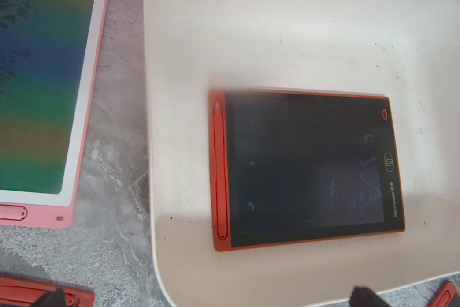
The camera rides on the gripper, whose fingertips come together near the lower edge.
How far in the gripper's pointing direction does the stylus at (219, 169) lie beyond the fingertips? about 0.171 m
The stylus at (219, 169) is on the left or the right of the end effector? right
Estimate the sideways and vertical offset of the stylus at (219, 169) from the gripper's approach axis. 0.011 m to the right / 0.063 m down
